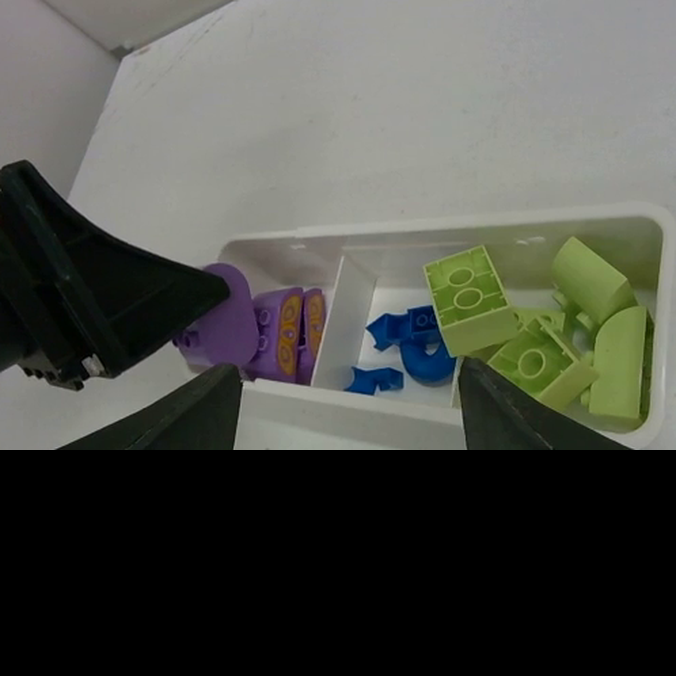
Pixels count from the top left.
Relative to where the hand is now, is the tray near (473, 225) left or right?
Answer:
Right
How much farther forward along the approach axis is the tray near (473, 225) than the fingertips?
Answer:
~10.7 cm
